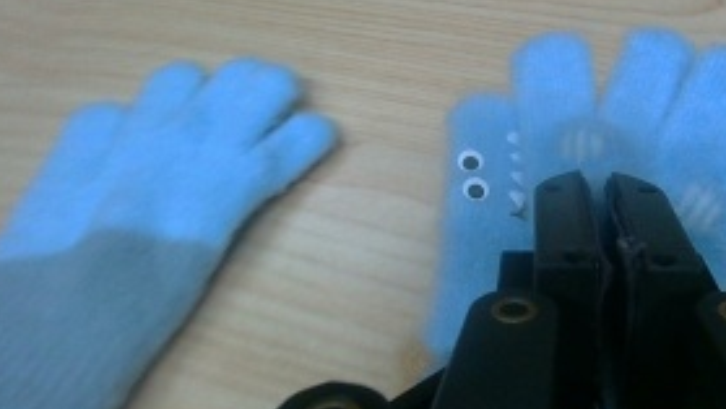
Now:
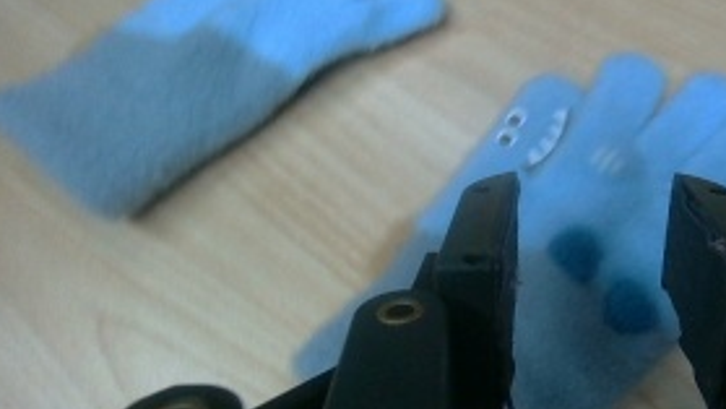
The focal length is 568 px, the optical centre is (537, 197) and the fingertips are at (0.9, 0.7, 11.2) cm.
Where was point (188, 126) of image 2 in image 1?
[126, 334]
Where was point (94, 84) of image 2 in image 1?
out of view
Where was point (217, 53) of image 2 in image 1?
[125, 251]
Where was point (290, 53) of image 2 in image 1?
[204, 224]
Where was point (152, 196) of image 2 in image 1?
out of view
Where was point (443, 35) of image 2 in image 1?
[341, 154]
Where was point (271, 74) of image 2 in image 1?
[193, 251]
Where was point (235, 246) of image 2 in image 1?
out of view
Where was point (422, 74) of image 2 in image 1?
[337, 196]
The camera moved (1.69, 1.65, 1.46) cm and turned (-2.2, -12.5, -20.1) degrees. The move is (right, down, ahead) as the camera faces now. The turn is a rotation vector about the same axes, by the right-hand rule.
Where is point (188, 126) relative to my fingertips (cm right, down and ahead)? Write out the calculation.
Same point in image 1: (126, 334)
Lens distortion: small
Without the rotation = (126, 334) rotated by (2.2, 12.5, 20.1) degrees = (276, 186)
Disparity in x = 276 - 188 = 88 px
Pixels from centre = 276 - 537 = -261 px
Depth = (focal length * move right - pixels from centre * move ahead) / disparity = (568 * 1.69 - (-261) * 1.46) / 88 = (959.92 - (-381.06)) / 88 = 1340.98 / 88 = 15.2 cm
Right of the camera = (x - centre x) * depth / focal length = (188 - 537) * 15.2 / 568 = -9.3 cm
Down from the camera = (y - centre y) * depth / focal length = (126 - 197) * 15.2 / 568 = -1.9 cm
From the fingertips = (right, down, depth) - fingertips = (-9.3, -1.9, 15.2) - (0.9, 0.7, 11.2) = (-10.2, -2.6, 4.0) cm
If I closed now, would that point be between the fingertips? no
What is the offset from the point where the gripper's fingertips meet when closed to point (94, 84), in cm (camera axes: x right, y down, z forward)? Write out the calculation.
Same point in image 1: out of view, so can't triangulate
Estimated depth: about 16.0 cm
Right of the camera = (x - centre x) * depth / focal length = (94 - 537) * 16.0 / 568 = -12.5 cm
Down from the camera = (y - centre y) * depth / focal length = (84 - 197) * 16.0 / 568 = -3.2 cm
From the fingertips = (right, down, depth) - fingertips = (-12.5, -3.2, 16.0) - (0.9, 0.7, 11.2) = (-13.4, -3.9, 4.8) cm
If I closed now, would that point be between the fingertips? no
